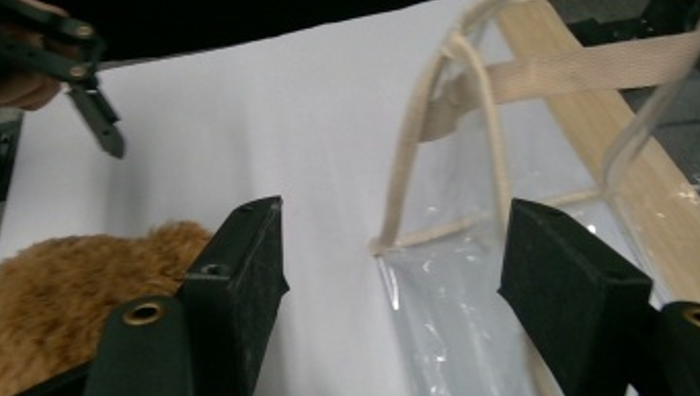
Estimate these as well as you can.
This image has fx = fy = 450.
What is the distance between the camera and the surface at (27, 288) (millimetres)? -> 213mm.
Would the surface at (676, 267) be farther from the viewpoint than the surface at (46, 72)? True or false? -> True.
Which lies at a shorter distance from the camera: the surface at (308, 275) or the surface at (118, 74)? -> The surface at (308, 275).
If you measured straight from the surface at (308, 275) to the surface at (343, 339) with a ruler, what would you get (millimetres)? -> 56mm.
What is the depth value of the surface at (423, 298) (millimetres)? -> 330mm.
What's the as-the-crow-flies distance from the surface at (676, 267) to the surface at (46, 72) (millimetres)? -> 438mm.
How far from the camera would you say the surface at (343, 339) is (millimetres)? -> 318mm.
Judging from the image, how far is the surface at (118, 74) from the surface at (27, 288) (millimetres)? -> 337mm.
